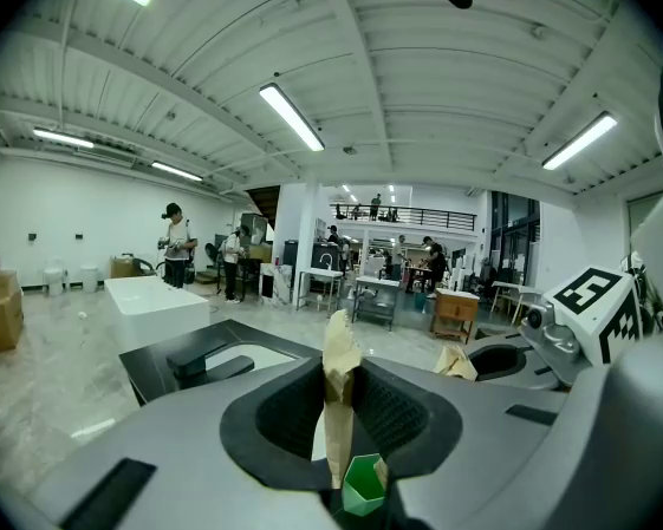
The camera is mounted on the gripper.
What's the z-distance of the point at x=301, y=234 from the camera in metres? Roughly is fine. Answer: 3.8 m.
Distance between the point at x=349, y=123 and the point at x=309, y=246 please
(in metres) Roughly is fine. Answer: 2.4 m.
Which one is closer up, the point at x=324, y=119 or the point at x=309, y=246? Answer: The point at x=324, y=119.
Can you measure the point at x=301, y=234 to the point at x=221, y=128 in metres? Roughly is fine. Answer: 2.5 m.
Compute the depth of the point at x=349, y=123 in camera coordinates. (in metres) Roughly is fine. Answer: 2.3 m.
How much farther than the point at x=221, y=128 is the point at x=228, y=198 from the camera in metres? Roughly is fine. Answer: 2.8 m.
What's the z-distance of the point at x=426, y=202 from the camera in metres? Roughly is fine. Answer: 5.7 m.
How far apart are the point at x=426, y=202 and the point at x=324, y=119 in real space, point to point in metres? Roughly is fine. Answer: 4.8 m.
